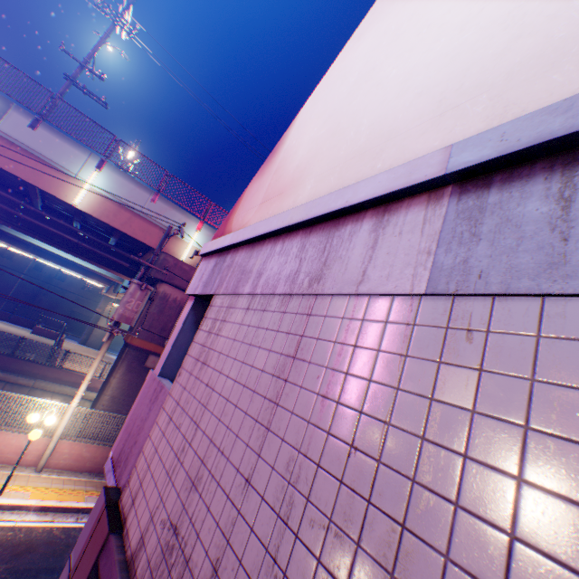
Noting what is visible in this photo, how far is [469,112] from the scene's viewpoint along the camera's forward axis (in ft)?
5.09

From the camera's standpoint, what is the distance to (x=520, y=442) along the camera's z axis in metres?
0.82

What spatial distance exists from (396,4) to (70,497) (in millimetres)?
14132

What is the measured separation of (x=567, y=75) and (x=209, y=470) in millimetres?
2736

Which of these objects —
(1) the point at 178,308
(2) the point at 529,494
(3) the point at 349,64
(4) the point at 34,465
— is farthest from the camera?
(1) the point at 178,308

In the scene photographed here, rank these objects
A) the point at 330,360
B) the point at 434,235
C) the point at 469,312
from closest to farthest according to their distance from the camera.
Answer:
the point at 469,312 → the point at 434,235 → the point at 330,360

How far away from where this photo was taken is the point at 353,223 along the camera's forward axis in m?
1.86

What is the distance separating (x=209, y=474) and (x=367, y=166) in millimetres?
2323

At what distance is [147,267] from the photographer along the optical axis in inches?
472

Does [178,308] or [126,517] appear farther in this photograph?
[178,308]

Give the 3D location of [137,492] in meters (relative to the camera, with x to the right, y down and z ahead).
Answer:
(-1.31, 1.74, 2.48)

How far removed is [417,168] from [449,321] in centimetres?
85

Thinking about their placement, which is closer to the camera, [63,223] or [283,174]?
[283,174]

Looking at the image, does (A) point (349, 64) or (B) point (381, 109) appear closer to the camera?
(B) point (381, 109)

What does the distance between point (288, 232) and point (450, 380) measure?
1.77 metres

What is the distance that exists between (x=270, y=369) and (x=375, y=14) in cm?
421

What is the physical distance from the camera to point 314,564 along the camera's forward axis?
1.10 metres

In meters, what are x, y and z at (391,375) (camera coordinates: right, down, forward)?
(0.42, 0.36, 1.21)

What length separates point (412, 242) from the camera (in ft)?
4.66

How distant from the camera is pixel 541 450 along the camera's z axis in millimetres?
784

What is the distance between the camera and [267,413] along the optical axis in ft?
5.52

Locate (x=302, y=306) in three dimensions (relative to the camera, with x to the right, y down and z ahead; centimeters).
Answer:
(9, 11, 190)

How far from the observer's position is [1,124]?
11.2m
